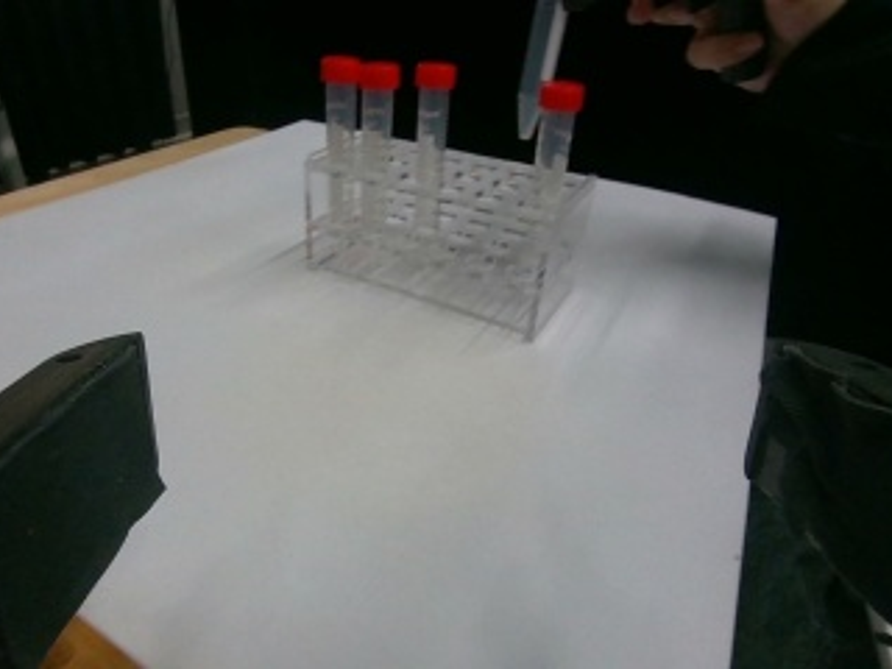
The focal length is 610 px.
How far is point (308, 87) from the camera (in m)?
1.379
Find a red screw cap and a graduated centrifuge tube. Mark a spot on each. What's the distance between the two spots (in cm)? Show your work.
Red screw cap: at (383, 71), depth ≈ 31.9 cm
Graduated centrifuge tube: at (564, 93), depth ≈ 29.5 cm
Gap across the image ≈ 9.1 cm
Depth gap = 31.9 - 29.5 = 2.4 cm
Straight-line distance = √(gap across the image² + depth gap²) = √(9.1² + 2.4²) = 9.4 cm
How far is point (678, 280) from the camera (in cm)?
40.5
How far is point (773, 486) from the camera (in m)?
0.082
